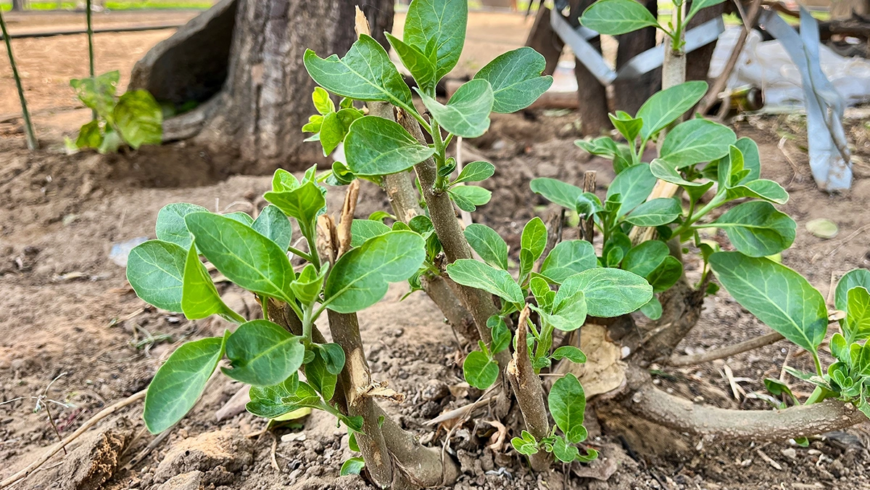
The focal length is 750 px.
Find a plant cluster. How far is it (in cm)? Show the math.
Pixel: (116, 115)
Endpoints: (69, 85), (162, 133)
Apparent size = sqrt((162 - 69)^2 + (133 - 85)^2) = 105 px
Actual size: about 16.8 cm
Distance from the camera = focal length * actual size / apparent size = 750 * 16.8 / 105 = 120.0 cm
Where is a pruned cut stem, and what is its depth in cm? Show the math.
Pixel: (354, 385)
Endpoints: (320, 217), (406, 486)
Apparent size = sqrt((406 - 320)^2 + (486 - 217)^2) = 282 px
Actual size: about 18.3 cm
Distance from the camera = focal length * actual size / apparent size = 750 * 18.3 / 282 = 48.7 cm
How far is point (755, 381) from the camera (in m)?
0.72
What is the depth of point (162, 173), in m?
1.22
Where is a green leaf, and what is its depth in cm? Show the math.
Pixel: (774, 296)
Endpoints: (713, 254), (825, 332)
Apparent size = sqrt((825 - 713)^2 + (332 - 254)^2) = 136 px
Actual size: about 10.2 cm
Distance from the camera = focal length * actual size / apparent size = 750 * 10.2 / 136 = 56.2 cm
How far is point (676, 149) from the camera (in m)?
0.58
